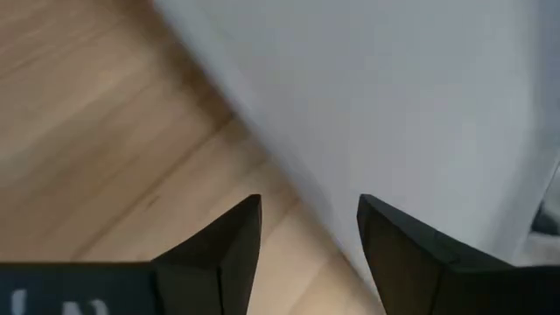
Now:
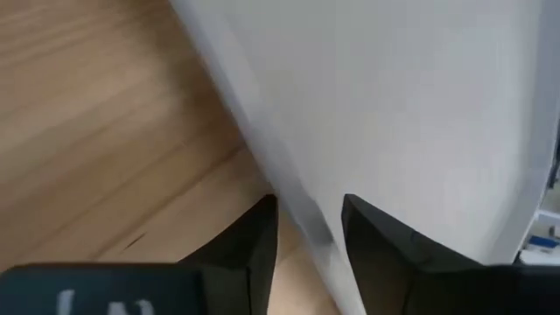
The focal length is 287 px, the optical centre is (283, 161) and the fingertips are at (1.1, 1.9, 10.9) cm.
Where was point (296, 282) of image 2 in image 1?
[301, 235]
